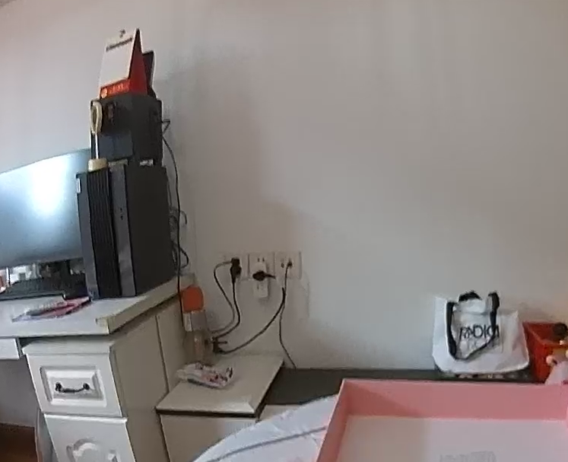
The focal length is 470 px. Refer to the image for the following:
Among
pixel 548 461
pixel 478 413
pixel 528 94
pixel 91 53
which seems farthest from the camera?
pixel 91 53

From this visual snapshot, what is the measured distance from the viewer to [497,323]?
142.1cm

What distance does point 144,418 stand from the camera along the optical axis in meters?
1.334

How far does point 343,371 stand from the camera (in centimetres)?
163.3

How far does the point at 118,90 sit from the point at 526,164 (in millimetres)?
1393

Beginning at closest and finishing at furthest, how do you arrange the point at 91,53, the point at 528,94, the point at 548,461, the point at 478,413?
1. the point at 548,461
2. the point at 478,413
3. the point at 528,94
4. the point at 91,53

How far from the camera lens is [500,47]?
4.925ft

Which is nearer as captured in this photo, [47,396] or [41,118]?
[47,396]

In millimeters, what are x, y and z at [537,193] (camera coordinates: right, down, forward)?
(859, -167, 1511)

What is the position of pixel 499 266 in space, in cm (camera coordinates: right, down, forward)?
(74.1, 10.3, 155.4)

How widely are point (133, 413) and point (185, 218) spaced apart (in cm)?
73.7

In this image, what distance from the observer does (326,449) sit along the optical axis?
461 mm

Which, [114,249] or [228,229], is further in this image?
[228,229]

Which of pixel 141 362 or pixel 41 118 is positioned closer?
pixel 141 362

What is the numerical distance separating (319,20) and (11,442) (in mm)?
2397

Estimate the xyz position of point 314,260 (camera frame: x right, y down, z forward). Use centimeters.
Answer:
(10.6, 10.4, 167.5)

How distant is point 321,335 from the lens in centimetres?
168.5

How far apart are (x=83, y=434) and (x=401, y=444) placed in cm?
114.8

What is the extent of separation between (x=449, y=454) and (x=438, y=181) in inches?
48.48

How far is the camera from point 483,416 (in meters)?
0.554

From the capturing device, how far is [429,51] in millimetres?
1555

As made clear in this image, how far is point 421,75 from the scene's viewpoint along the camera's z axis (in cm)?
156.8

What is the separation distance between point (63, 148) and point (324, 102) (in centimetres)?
108.2
